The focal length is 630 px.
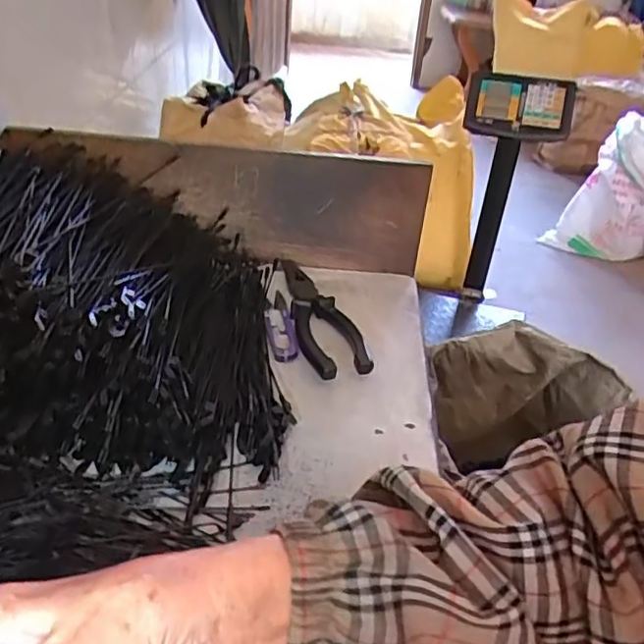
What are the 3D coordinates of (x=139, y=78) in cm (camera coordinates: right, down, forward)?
(-62.5, -83.7, 217.3)

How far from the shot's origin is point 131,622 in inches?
8.65

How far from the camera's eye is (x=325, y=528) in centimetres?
27.1

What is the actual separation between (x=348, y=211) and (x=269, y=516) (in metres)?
0.32

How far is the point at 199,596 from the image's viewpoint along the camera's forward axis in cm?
23.5

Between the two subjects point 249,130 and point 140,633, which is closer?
point 140,633

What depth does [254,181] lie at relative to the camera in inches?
23.04

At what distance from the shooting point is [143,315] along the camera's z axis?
1.428ft

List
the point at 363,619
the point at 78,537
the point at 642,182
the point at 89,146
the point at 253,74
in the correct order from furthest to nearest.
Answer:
1. the point at 642,182
2. the point at 253,74
3. the point at 89,146
4. the point at 78,537
5. the point at 363,619

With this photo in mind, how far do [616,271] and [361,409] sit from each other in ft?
7.35

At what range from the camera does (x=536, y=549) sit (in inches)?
10.82

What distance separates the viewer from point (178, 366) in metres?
0.43

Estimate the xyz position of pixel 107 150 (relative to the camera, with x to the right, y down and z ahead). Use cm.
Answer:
(-19.9, -15.9, 58.8)

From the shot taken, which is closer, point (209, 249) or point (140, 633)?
point (140, 633)

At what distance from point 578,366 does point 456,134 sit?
4.787 ft

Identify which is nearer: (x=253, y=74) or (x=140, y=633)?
(x=140, y=633)

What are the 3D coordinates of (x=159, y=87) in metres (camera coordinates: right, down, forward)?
(-0.568, -0.818, 2.214)

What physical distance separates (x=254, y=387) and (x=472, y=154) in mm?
1691

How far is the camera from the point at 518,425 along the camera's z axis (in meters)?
0.94

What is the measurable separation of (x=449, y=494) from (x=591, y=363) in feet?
1.89

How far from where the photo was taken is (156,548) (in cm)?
34.8

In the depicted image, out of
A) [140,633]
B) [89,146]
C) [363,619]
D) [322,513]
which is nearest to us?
[140,633]

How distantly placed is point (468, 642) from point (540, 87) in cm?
153.1
